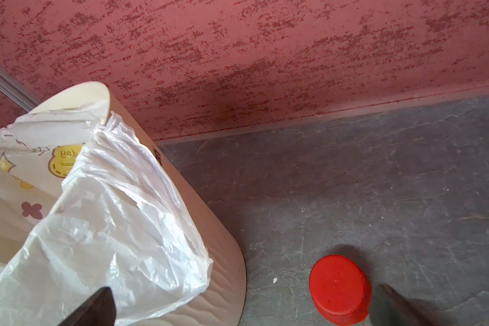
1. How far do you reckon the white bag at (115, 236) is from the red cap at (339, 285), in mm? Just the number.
256
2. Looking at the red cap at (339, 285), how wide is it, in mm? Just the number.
65
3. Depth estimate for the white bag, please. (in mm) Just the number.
174
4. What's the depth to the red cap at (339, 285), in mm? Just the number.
307
